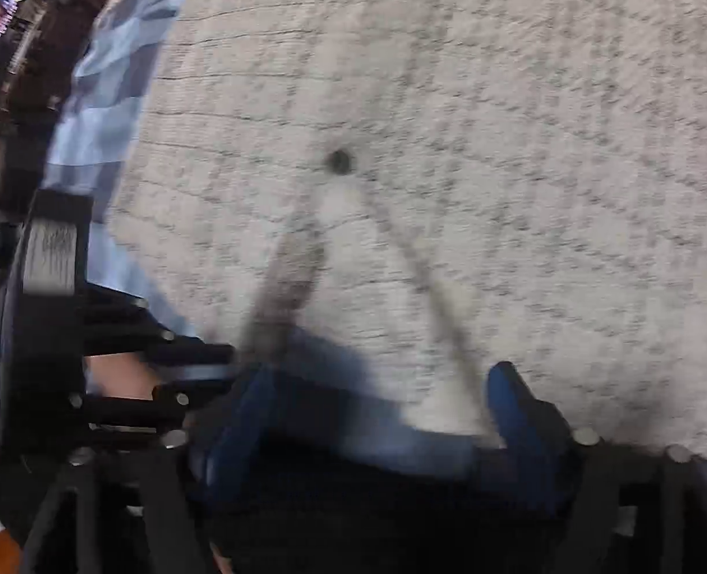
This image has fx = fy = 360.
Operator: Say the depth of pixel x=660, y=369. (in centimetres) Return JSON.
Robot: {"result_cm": 14.0}
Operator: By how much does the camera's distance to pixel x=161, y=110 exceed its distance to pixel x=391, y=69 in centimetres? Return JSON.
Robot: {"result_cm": 8.4}
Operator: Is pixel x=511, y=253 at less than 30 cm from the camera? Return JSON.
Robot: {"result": true}
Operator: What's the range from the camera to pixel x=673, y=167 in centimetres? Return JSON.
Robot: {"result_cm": 12.9}
